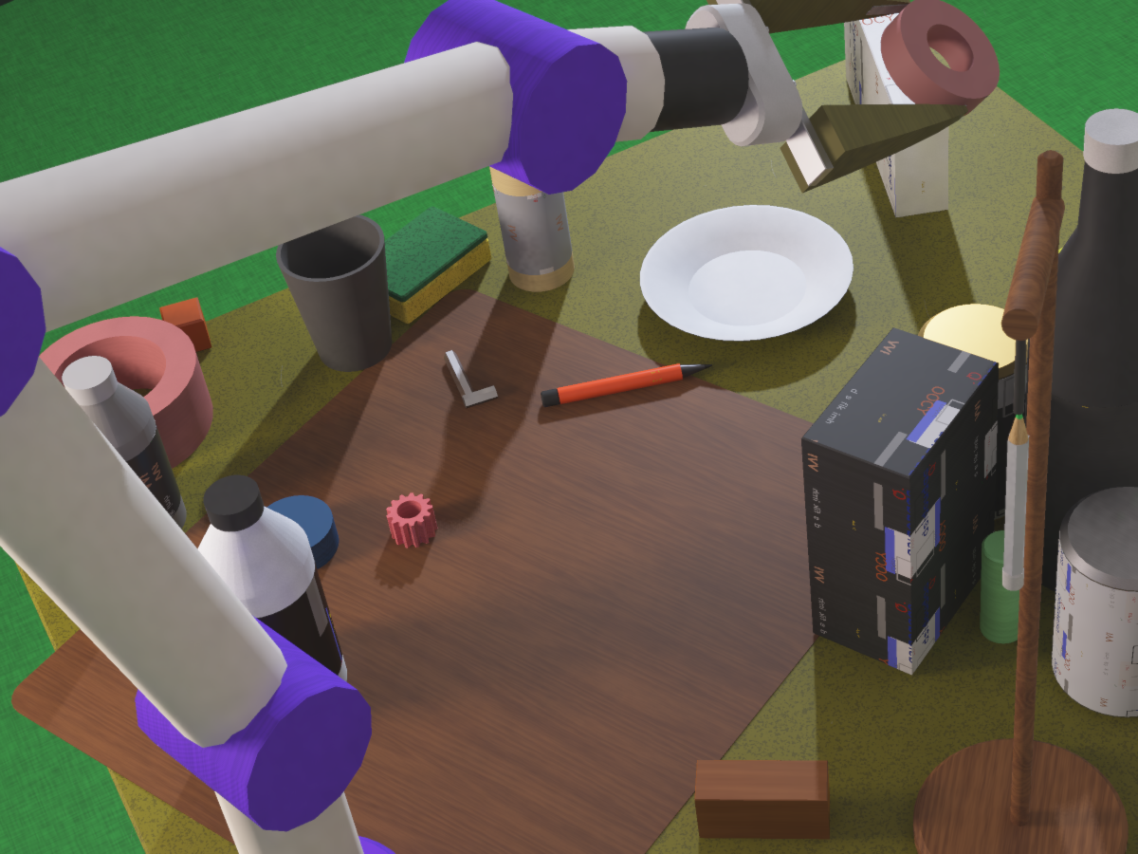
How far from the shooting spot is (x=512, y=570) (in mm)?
1252

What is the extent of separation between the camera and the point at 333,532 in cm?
127.4

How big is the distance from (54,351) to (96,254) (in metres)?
0.665

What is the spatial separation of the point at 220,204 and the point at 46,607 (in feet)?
1.830

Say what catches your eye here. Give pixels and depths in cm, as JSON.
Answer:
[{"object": "block", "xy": [189, 322], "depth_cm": 142.2}, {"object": "pencil", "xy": [1016, 506], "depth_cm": 78.5}]

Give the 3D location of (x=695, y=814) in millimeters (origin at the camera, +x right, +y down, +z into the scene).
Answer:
(68, 207, 1106)

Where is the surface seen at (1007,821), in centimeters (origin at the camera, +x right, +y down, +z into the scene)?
(22.5, 20.3, 106.3)

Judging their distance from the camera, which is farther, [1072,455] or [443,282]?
[443,282]

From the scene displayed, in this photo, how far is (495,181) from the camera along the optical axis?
54.79 inches

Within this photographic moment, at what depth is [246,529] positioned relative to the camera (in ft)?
3.620

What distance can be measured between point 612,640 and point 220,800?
308 millimetres

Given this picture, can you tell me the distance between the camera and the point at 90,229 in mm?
740

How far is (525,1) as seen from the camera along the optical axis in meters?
3.516

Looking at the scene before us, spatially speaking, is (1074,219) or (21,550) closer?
(21,550)

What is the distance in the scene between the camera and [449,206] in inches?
122.77

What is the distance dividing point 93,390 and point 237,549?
0.183 meters

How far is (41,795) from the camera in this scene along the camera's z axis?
2386mm

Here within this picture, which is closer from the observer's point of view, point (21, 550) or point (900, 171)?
point (21, 550)
